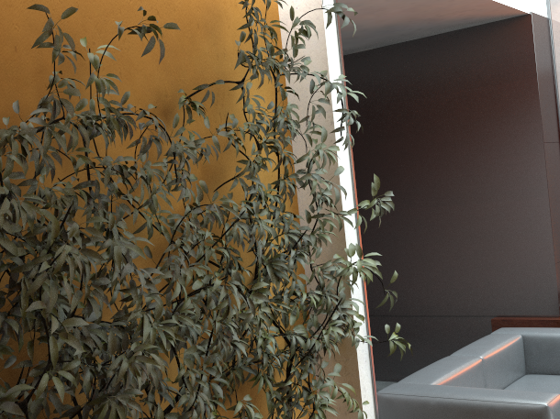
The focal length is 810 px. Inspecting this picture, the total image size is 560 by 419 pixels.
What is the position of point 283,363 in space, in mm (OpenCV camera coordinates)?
(14, 738, 3900)

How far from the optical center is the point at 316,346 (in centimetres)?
344

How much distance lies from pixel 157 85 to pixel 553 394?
246cm

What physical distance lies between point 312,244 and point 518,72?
12.3ft

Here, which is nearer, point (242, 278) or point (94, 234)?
point (94, 234)

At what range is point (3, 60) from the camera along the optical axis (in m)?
2.68

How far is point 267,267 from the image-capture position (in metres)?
3.41

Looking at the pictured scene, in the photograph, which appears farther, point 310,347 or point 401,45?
point 401,45

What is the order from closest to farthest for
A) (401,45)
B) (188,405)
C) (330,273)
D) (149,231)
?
(188,405) < (149,231) < (330,273) < (401,45)

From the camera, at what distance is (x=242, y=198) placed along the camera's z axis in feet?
12.2

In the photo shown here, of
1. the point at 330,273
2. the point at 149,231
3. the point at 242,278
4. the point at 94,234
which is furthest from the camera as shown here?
the point at 330,273

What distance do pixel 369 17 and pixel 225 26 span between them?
2527mm

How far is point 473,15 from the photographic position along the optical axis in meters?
6.39

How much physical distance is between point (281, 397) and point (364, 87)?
176 inches

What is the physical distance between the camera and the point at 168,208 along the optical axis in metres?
3.31

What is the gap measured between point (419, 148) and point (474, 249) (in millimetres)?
987

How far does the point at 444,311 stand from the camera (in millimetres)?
7154

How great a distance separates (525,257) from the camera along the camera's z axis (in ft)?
22.1

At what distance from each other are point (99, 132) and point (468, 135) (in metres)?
4.83

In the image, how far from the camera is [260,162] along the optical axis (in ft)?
11.2

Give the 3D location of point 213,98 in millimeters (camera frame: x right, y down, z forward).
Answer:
(-278, -463, 3391)

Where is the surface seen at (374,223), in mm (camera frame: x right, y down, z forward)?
(844, 126, 7471)

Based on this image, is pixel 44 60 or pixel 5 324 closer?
pixel 5 324
